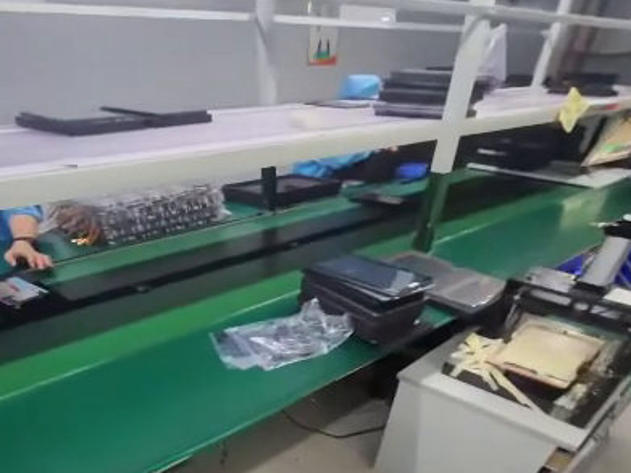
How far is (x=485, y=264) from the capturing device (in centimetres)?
189.0

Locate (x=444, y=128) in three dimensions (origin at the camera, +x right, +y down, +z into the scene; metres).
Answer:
(0.320, -0.331, 1.485)

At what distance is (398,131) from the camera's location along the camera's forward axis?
1403 millimetres

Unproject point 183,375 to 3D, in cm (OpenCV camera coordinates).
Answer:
(-25.0, 33.9, 89.7)

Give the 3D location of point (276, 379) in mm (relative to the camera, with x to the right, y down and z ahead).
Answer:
(-73, 358, 929)

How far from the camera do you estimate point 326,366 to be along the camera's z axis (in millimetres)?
993

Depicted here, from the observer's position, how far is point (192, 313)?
3.722ft

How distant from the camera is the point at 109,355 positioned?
3.063ft

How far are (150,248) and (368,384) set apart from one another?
97.8cm

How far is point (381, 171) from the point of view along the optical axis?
2.70 m

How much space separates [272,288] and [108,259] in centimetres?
56.2

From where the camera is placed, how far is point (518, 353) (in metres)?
1.17

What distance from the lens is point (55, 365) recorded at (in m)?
0.92

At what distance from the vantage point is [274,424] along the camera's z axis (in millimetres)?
1483
